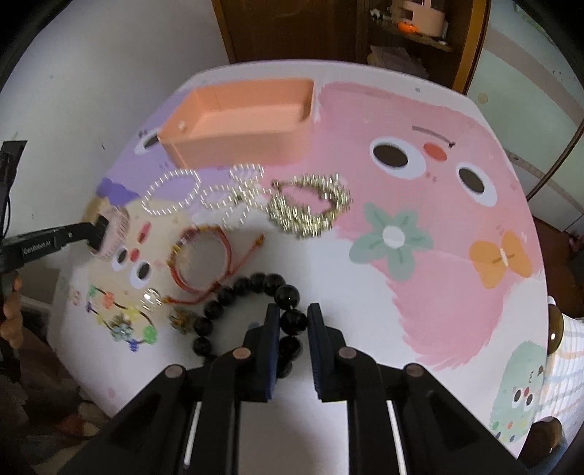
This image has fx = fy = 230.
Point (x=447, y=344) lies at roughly 0.13 m from the camera.
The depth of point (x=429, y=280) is 0.16 m.
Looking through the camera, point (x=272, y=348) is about 0.09 m away.
